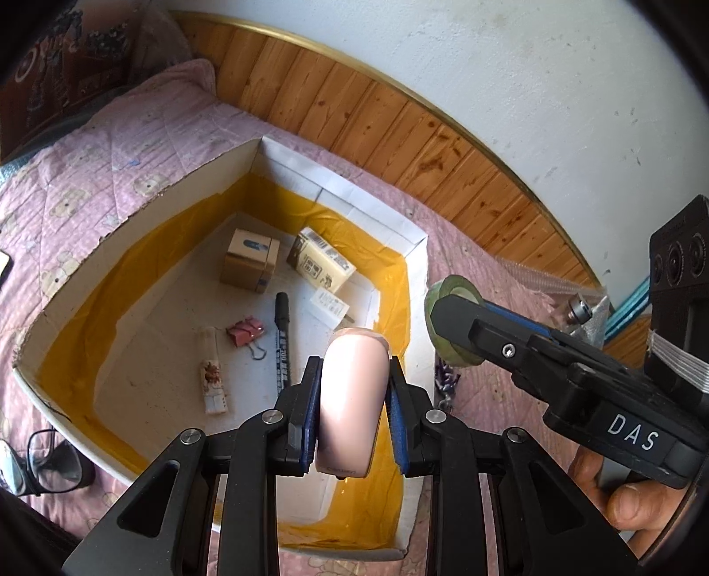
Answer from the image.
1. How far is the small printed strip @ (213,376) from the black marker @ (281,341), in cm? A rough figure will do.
7
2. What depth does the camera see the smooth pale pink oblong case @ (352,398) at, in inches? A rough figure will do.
3
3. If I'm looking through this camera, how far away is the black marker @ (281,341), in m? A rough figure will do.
0.25
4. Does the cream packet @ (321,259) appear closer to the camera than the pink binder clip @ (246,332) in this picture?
No
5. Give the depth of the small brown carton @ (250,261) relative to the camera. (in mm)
248
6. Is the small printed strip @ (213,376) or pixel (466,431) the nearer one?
pixel (466,431)
